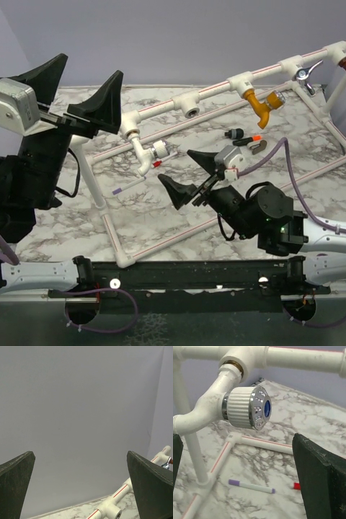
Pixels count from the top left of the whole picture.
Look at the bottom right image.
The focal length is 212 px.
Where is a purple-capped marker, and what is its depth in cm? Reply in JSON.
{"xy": [250, 486], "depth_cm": 54.0}
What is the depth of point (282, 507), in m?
0.50
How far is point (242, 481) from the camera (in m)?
0.56
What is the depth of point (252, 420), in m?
0.17
